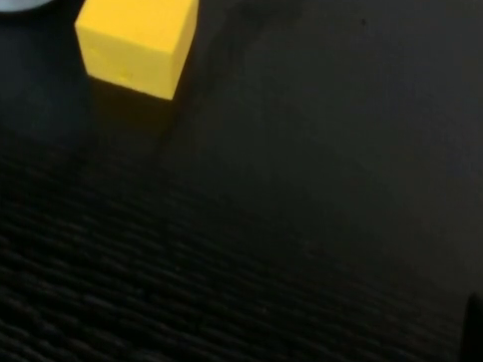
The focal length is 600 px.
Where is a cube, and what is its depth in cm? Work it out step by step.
Pixel: (138, 22)
Edge pixels: (82, 5), (192, 41)
Size in pixels = √((192 - 82)² + (41 - 5)²) = 116 px
Physical size ≈ 4.5 cm
Depth = focal length × physical size / size in pixels = 600 × 4.5 / 116 = 23.3 cm
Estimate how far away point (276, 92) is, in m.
0.26
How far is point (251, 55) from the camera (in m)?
0.26
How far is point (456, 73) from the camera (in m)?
0.28
